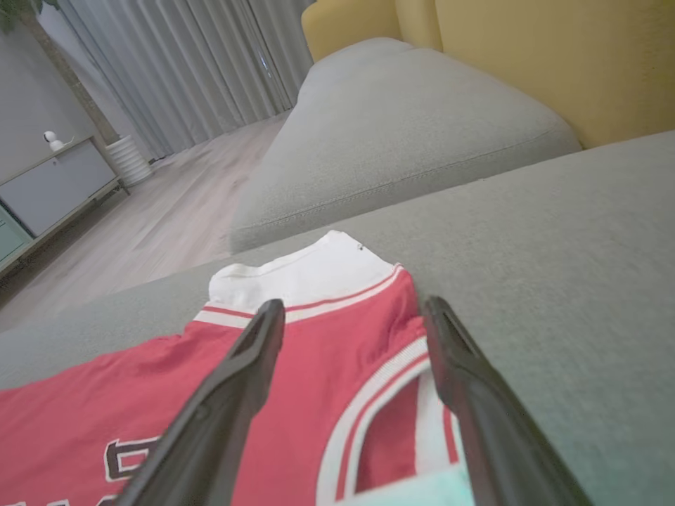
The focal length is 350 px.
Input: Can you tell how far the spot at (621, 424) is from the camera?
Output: Roughly 12.2 cm.
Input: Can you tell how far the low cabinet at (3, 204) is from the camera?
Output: Roughly 189.0 cm.
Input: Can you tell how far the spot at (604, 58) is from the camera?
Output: Roughly 42.1 cm.
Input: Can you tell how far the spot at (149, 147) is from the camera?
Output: Roughly 373.2 cm.
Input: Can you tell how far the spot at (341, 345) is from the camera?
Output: Roughly 19.3 cm.
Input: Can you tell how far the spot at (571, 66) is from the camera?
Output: Roughly 48.3 cm.
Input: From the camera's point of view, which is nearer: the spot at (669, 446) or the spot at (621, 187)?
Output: The spot at (669, 446).
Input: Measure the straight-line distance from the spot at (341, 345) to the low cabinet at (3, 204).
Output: Roughly 250.3 cm.
